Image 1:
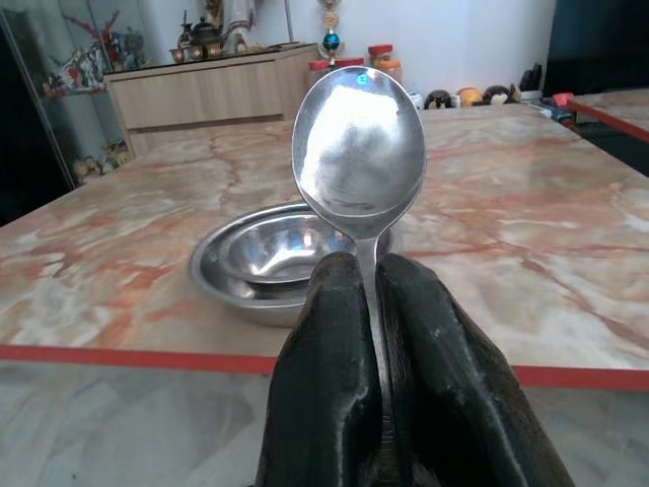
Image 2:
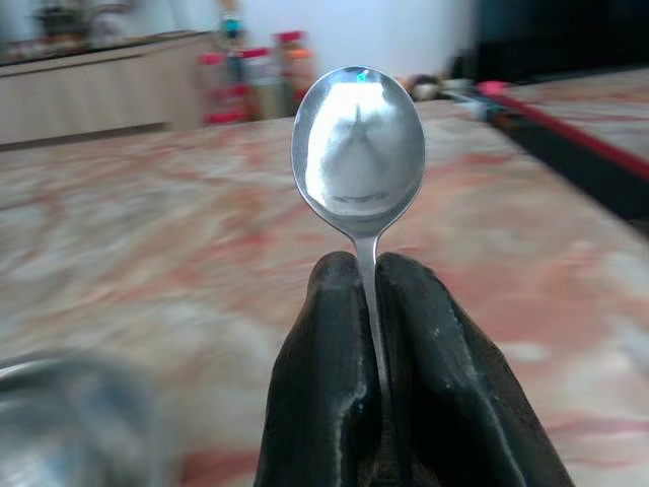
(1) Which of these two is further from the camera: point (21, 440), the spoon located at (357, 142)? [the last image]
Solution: Point (21, 440).
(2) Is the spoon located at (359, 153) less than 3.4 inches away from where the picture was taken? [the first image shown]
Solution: No.
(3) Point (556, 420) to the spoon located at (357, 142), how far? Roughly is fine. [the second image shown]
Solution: 7 inches.
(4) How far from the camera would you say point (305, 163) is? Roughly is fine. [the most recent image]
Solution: 5 inches.
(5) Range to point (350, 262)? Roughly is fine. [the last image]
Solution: 4 inches.
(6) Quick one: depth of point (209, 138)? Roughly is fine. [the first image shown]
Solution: 39 inches.
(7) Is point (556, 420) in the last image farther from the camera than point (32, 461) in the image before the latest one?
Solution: No.
